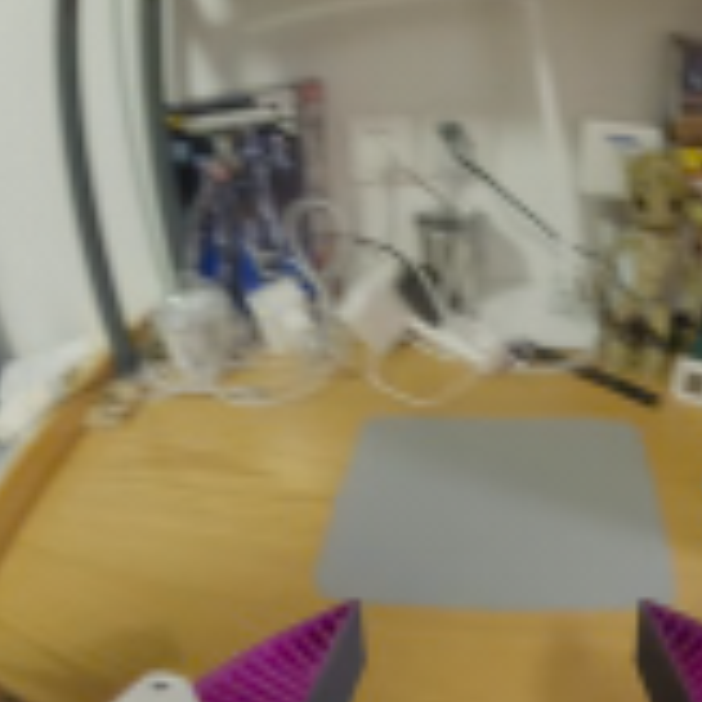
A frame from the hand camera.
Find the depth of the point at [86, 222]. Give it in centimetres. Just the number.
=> 57.3
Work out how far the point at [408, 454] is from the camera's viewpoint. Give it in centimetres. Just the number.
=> 50.0
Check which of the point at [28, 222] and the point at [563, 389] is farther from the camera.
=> point at [28, 222]
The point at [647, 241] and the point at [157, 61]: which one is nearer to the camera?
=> point at [647, 241]
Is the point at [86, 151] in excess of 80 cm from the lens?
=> no
